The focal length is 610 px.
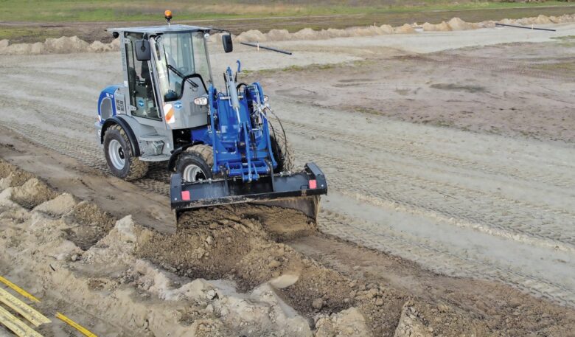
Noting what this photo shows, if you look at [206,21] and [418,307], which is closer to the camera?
[418,307]

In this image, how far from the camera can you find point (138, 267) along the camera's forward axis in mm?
6859

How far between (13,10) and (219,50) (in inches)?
1046

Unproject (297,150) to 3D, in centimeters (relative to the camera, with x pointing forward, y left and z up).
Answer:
(1159, -19, 34)

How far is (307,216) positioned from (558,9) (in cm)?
4499

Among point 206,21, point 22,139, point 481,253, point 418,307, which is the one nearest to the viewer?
point 418,307

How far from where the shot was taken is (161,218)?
8.47m

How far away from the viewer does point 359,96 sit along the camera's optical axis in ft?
54.5

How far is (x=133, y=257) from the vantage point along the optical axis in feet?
23.4

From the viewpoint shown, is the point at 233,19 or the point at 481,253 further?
the point at 233,19

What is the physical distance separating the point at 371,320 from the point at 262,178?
2496 mm

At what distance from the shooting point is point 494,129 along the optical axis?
13.1 metres

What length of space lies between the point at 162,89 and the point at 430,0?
49.1 m

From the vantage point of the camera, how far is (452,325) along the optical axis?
5.58 m

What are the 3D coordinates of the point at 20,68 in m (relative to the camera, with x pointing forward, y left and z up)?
(21.89, 9.62, 3.61)

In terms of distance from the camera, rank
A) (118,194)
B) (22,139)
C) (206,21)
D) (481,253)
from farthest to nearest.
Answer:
1. (206,21)
2. (22,139)
3. (118,194)
4. (481,253)

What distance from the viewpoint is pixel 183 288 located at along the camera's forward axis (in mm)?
6234

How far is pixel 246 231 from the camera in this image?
7.41 m

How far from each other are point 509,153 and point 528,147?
2.05ft

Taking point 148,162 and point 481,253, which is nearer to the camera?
point 481,253

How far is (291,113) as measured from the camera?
14703 millimetres

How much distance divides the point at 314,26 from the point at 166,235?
28.8m

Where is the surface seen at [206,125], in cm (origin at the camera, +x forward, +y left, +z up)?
(910, 121, 64)
